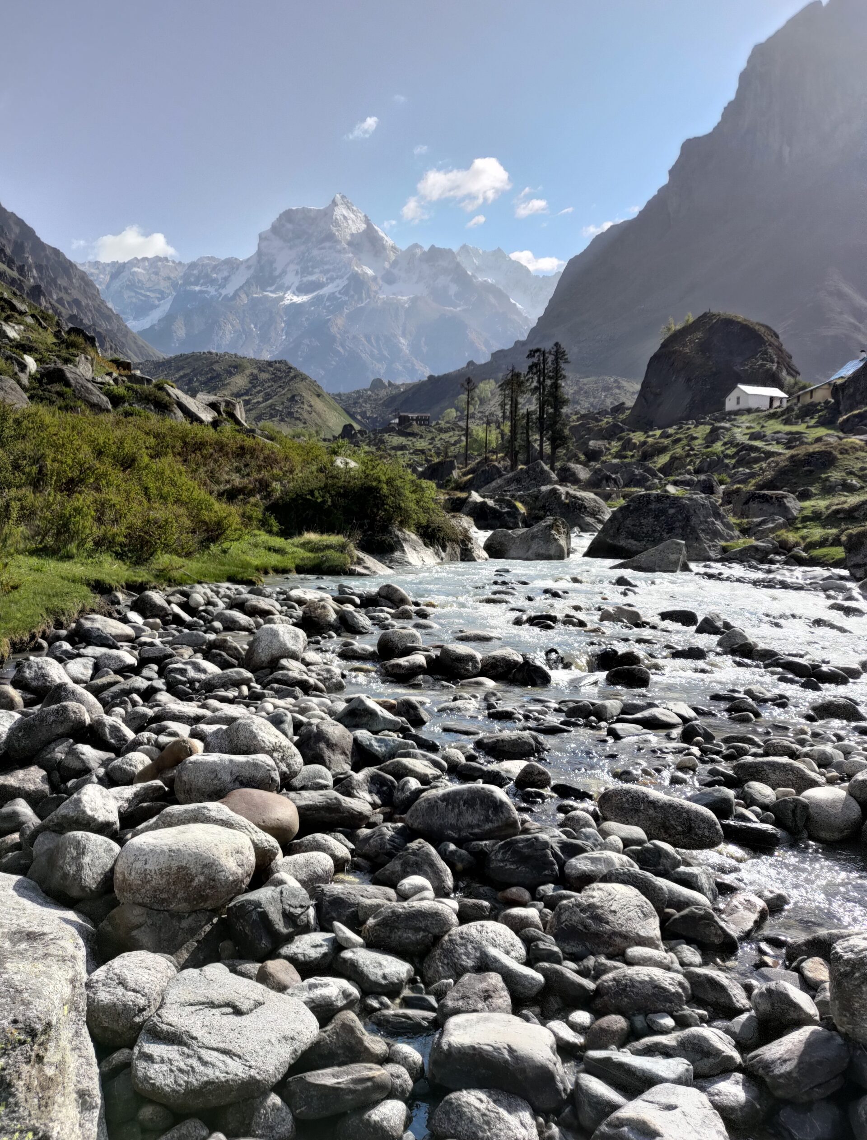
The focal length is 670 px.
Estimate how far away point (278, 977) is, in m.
4.46
